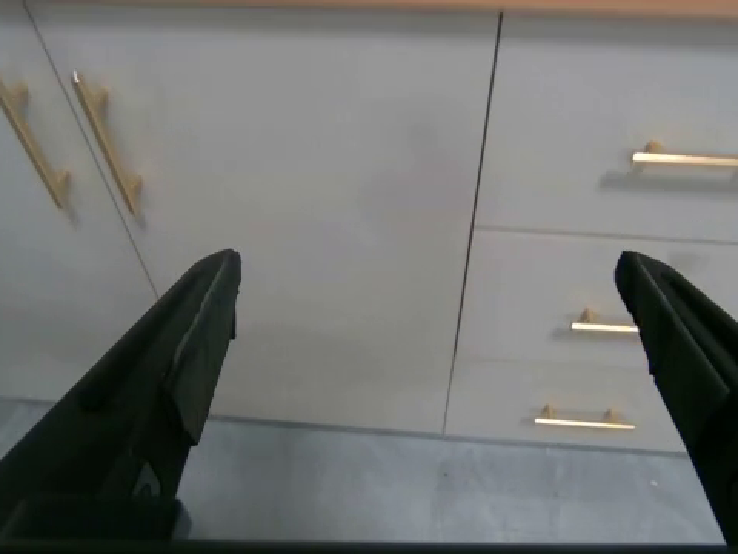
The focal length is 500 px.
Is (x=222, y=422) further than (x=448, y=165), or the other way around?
(x=222, y=422)

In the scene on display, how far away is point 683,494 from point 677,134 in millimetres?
644

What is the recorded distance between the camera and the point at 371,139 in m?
0.448

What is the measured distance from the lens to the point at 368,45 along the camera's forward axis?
39.0cm

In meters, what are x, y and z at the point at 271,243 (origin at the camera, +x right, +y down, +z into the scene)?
(-0.105, -0.036, 0.553)

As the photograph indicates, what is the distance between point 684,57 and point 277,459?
2.660 ft

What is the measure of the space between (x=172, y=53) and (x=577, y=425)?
683 mm

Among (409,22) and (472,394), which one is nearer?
(409,22)

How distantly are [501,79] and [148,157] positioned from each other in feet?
1.106

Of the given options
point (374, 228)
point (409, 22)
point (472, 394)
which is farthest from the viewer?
point (472, 394)

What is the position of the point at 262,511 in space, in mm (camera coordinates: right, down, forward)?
(-173, 384, 827)

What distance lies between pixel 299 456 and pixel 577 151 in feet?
2.256

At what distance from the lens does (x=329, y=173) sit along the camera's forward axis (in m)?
0.479

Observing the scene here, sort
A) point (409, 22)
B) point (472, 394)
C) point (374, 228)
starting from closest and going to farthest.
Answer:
1. point (409, 22)
2. point (374, 228)
3. point (472, 394)

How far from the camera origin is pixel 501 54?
381 millimetres

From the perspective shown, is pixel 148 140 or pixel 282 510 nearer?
pixel 148 140

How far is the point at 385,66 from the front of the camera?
40.0 cm

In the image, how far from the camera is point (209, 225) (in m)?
0.546

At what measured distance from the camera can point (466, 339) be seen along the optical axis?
62.1 cm

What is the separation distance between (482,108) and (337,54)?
12.6 cm

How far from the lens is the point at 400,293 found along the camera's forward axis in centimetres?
57.9

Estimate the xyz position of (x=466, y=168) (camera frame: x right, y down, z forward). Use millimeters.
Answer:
(90, -99, 455)

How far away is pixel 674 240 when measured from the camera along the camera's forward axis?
0.486 metres
